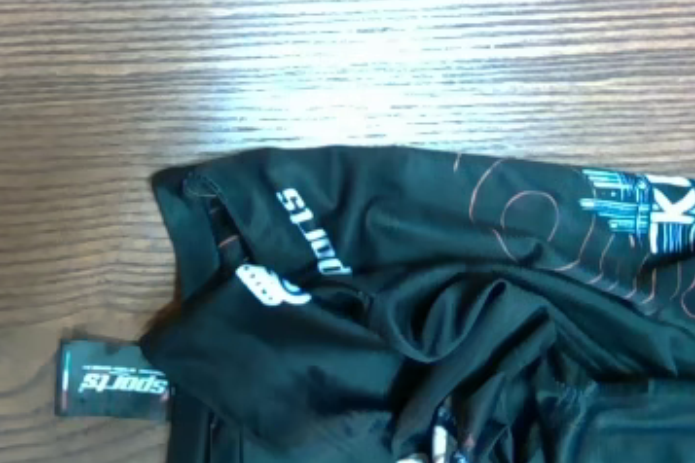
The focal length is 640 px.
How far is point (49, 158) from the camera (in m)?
0.227
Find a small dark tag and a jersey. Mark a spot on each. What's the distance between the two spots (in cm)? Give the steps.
Small dark tag: at (113, 382), depth ≈ 24.4 cm
Jersey: at (520, 397), depth ≈ 26.3 cm
Difference in the image plane ≈ 16.4 cm
Depth difference = 26.3 - 24.4 = 1.9 cm
Total distance = √(difference in the image plane² + depth difference²) = √(16.4² + 1.9²) = 16.5 cm
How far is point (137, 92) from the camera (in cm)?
22.8
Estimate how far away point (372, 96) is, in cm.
24.0
